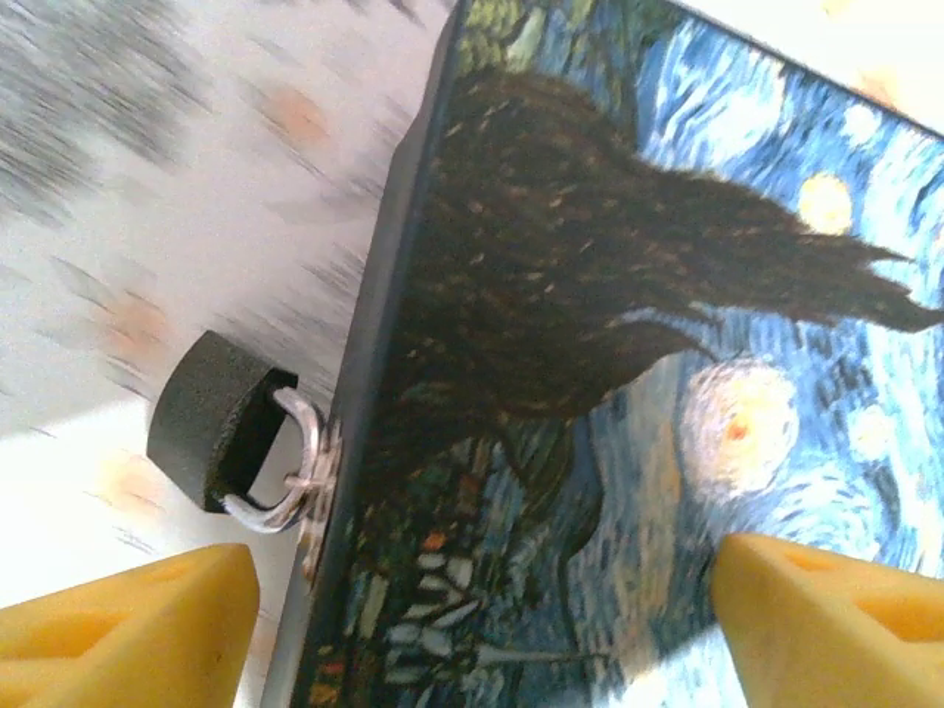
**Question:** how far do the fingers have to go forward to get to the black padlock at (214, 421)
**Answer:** 0.026m

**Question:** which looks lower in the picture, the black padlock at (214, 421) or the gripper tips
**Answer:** the gripper tips

